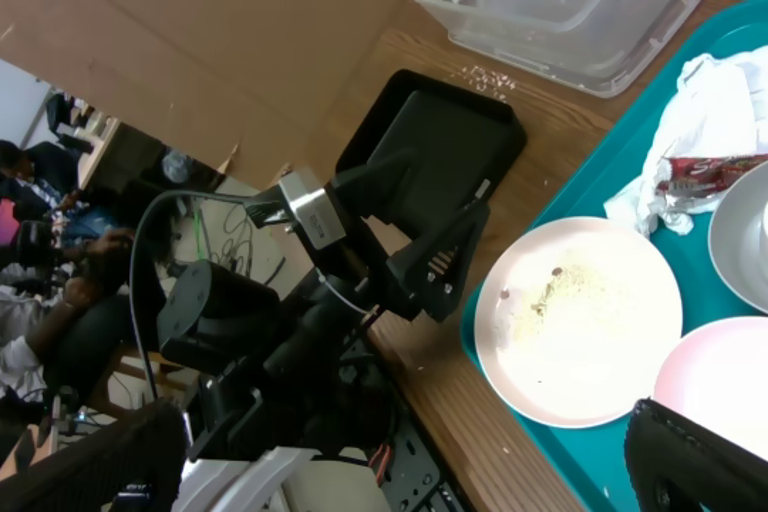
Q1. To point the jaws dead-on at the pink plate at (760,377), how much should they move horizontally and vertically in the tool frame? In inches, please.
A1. 9.5in to the right / 5.3in down.

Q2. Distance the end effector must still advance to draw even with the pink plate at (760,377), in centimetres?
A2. Roughly 17.9cm.

